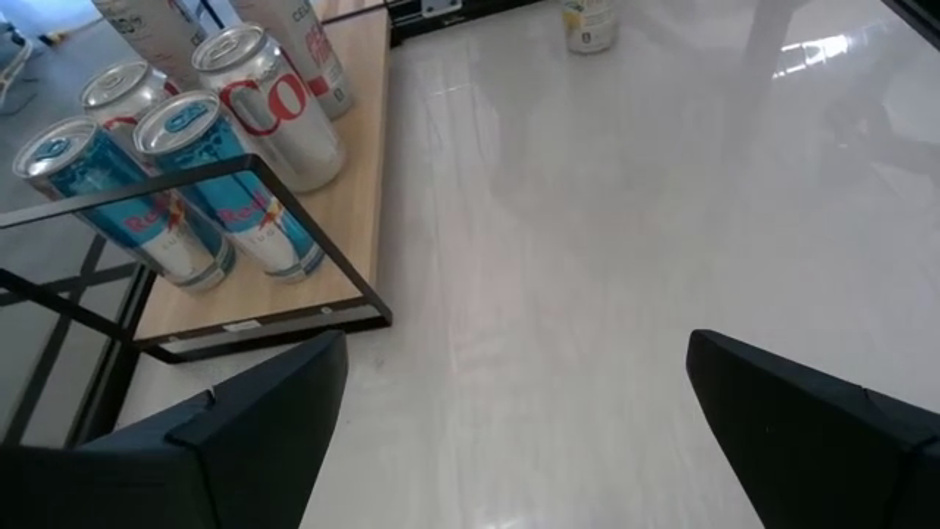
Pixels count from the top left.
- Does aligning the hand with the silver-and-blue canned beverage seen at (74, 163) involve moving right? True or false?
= False.
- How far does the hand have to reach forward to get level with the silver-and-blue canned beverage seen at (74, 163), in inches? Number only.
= 7
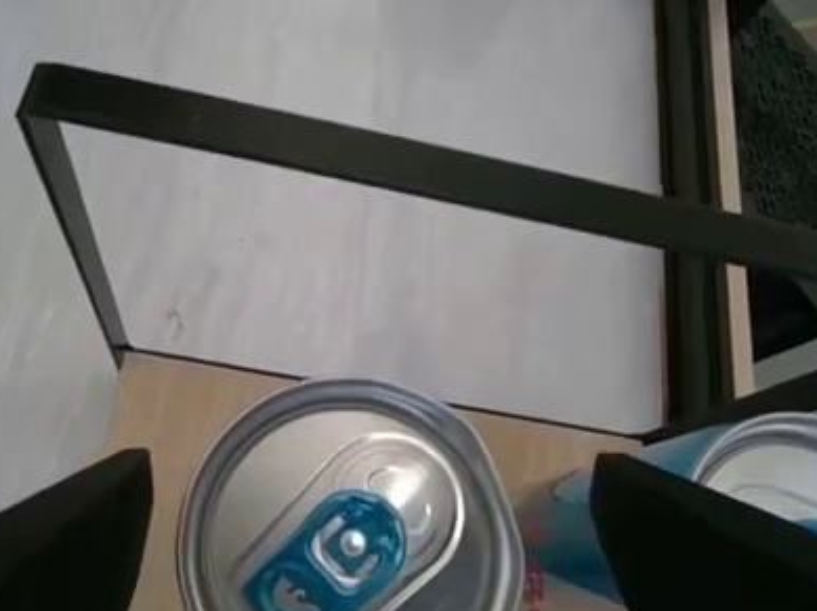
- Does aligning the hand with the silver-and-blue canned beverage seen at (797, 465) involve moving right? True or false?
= True.
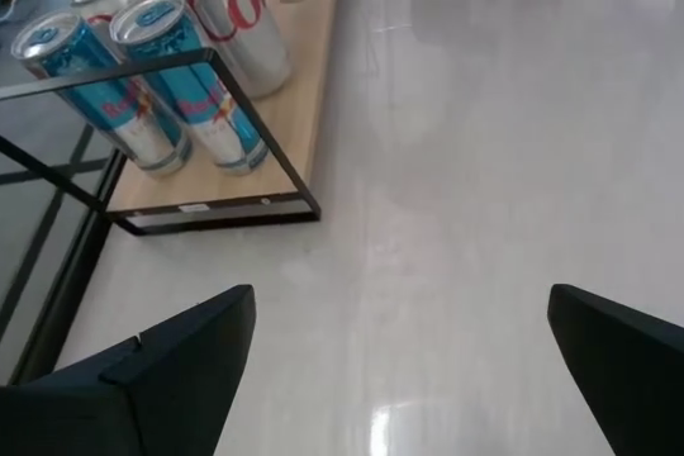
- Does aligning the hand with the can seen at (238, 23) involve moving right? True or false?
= False.
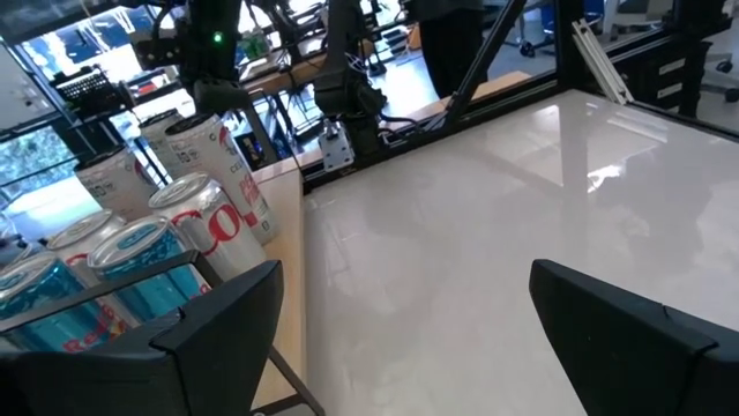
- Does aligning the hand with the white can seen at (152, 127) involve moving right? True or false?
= False.
